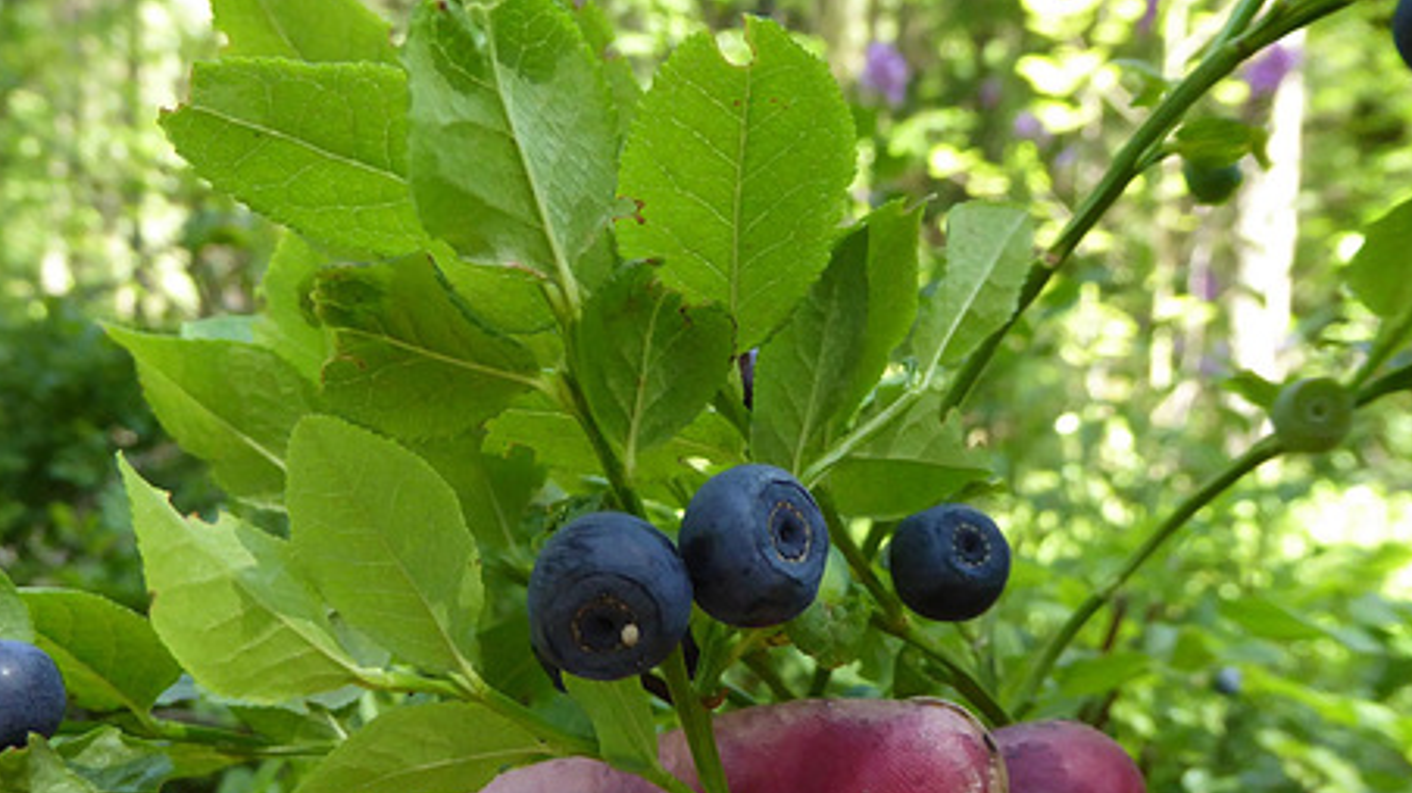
How far off is the blueberry at 607,597 from whoever took this picture, in inches? 2.7 in.
Say the depth of the serrated leaf at 738,176. Answer in inches. 2.8 in.
What's the distance to the surface at 657,223 from the camera position, in inches? 2.9 in.
